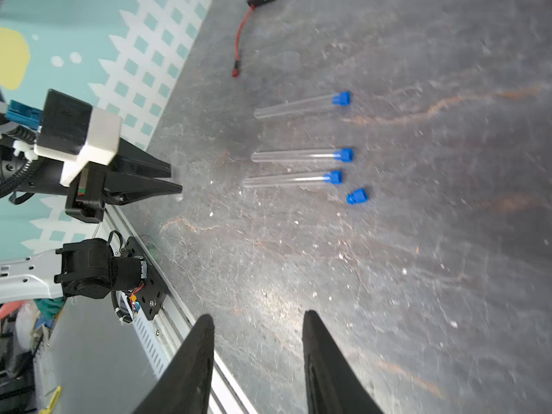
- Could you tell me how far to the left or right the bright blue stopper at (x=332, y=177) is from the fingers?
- 9.7 centimeters to the right.
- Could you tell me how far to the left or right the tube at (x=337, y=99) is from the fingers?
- 11.0 centimeters to the right.
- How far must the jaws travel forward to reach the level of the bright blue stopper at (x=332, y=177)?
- About 21.5 centimeters.
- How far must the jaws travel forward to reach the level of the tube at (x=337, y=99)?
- About 28.2 centimeters.
